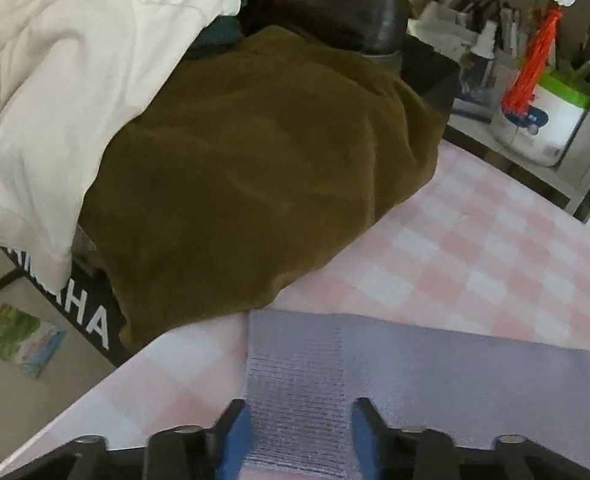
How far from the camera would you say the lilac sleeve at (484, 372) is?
212 millimeters
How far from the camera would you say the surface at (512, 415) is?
194 millimeters
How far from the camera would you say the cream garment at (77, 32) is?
241 millimeters
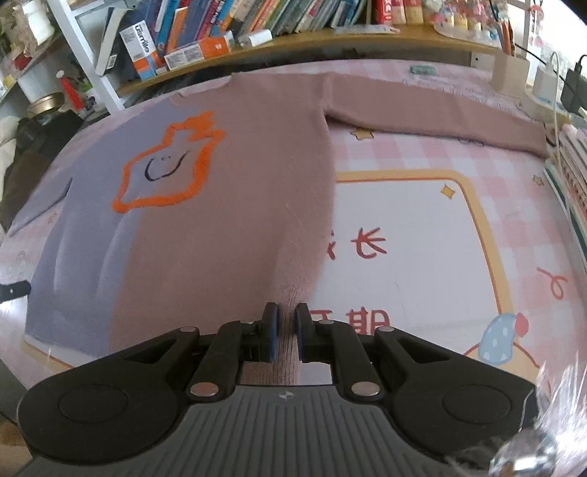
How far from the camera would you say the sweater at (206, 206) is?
241 millimeters
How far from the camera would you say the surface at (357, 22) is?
406 millimeters
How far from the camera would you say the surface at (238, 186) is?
247 millimeters
